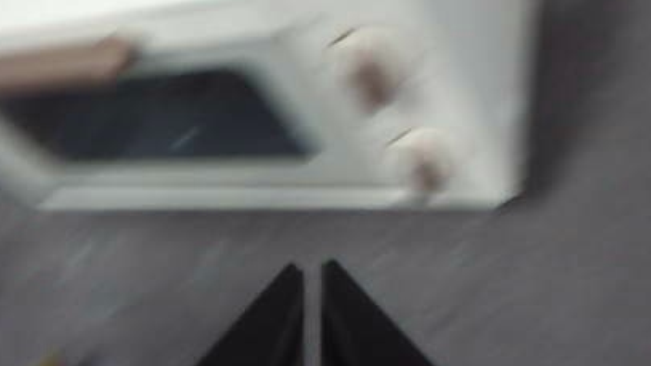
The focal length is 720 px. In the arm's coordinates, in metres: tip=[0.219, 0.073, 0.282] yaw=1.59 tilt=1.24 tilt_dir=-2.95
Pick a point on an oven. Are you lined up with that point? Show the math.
Oven: pixel (234, 35)
Spot straight below the gripper: below the picture
Error right in the picture: about -0.074 m
Error up in the picture: about 0.198 m
Picture right, in the arm's axes = (cos(yaw), sin(yaw)) = (cos(1.59), sin(1.59)) = (-0.019, 1.000)
Picture up, in the arm's axes = (-sin(yaw), cos(yaw)) = (-1.000, -0.019)
Move = error right * picture right + error up * picture up = -0.074 * (-0.019, 1.000) + 0.198 * (-1.000, -0.019) = (-0.197, -0.078) m
Goal = tip + move = (0.219, 0.073) + (-0.197, -0.078) = (0.022, -0.005) m
Length of the move = sqrt((-0.197)^2 + (-0.078)^2) = 0.212 m
Lined up (within 0.02 m)? 0.212 >= 0.02, so no
